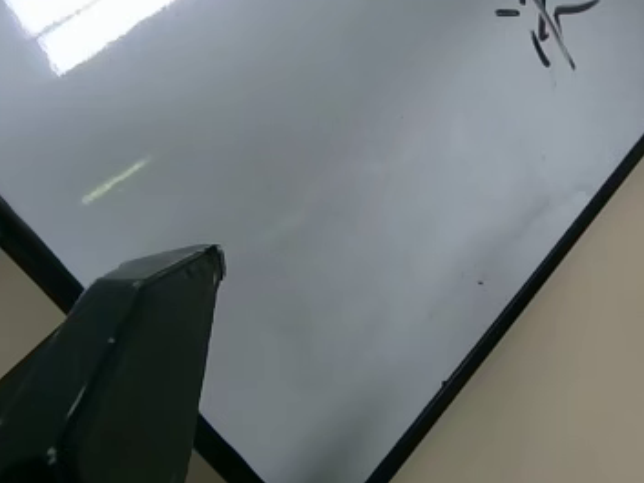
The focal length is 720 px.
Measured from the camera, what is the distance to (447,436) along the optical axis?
0.168m

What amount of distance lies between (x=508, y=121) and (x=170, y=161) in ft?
0.282

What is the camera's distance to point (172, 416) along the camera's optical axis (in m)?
0.088

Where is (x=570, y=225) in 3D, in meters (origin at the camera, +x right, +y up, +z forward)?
(0.066, 0.004, 0.186)

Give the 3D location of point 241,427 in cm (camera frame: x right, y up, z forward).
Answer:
(-1.5, -3.7, 14.6)

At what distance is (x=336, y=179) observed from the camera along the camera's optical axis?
156 millimetres

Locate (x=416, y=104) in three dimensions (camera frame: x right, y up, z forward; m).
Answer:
(0.022, 0.032, 0.166)

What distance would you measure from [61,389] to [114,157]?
0.076 meters

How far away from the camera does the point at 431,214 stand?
167 millimetres

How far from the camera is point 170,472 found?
0.086m

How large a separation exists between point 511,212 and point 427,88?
38 millimetres

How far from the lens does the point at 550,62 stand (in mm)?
185

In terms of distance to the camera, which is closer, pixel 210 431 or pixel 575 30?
pixel 210 431

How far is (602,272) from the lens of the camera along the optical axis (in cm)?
18.7

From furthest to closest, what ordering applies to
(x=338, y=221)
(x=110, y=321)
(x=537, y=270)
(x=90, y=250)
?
(x=537, y=270), (x=338, y=221), (x=90, y=250), (x=110, y=321)

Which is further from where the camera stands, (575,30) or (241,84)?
(575,30)

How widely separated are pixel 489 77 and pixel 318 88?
0.048 m

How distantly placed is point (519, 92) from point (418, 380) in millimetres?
78

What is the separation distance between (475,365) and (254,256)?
61mm

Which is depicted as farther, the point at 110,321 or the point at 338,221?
the point at 338,221

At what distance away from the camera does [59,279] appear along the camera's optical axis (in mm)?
132

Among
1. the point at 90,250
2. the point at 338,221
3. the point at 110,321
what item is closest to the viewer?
the point at 110,321

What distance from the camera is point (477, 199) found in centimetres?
17.3
